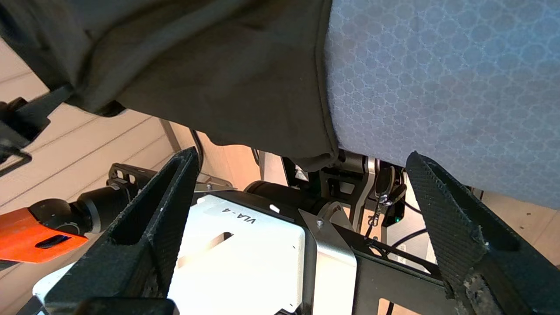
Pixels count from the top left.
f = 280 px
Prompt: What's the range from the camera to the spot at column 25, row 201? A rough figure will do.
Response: 1.01 metres

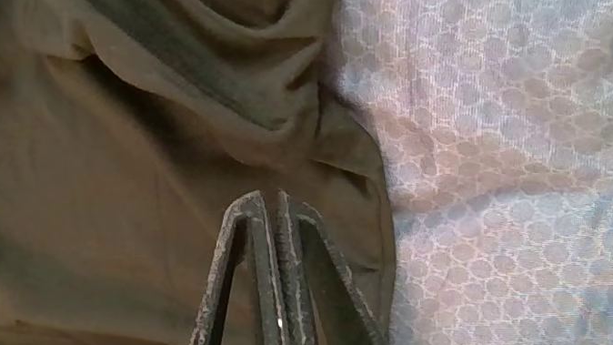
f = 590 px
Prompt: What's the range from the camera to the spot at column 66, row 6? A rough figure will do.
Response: 0.22 metres

